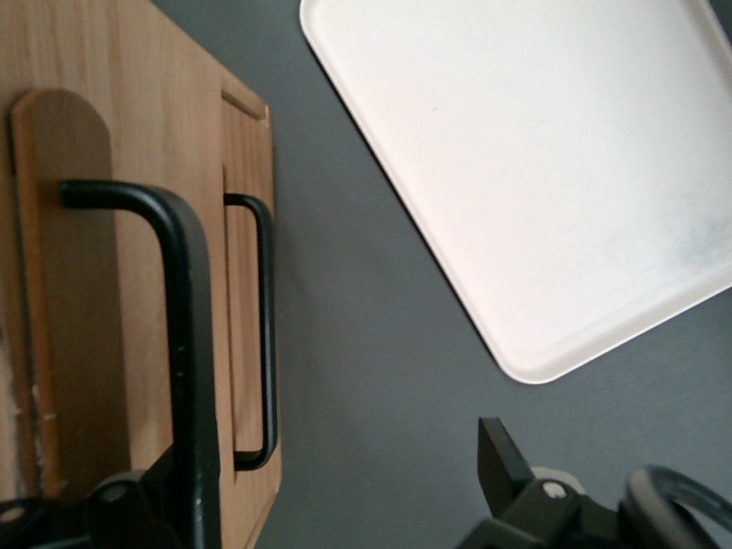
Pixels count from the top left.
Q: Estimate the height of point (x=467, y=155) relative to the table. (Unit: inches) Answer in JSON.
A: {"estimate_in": 0.0}
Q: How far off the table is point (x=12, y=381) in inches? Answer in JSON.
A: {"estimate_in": 11.2}
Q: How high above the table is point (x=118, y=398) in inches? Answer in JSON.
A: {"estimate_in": 10.0}
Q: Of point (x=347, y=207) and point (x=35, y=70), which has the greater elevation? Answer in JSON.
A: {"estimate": "point (x=35, y=70)"}
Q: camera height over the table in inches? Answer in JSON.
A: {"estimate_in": 14.8}
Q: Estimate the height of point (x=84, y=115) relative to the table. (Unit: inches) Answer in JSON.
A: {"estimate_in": 9.8}
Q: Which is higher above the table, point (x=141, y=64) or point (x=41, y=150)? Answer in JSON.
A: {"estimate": "point (x=41, y=150)"}
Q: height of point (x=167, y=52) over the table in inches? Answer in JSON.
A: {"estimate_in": 7.3}
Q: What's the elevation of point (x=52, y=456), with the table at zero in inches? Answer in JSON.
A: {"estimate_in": 11.0}
